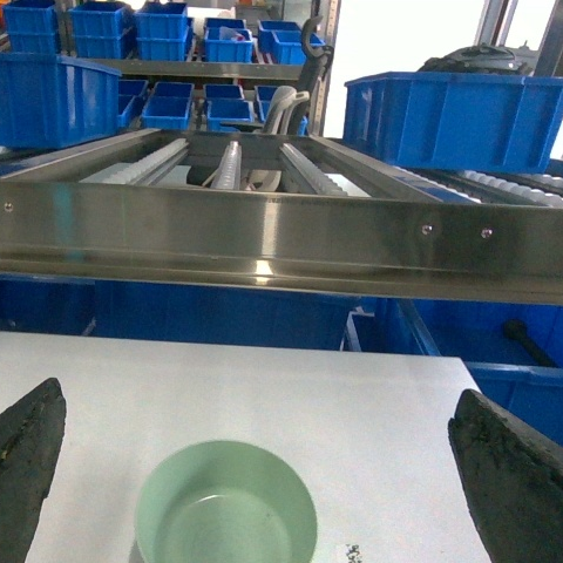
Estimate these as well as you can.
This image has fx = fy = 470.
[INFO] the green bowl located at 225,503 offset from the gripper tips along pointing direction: 15.6 cm
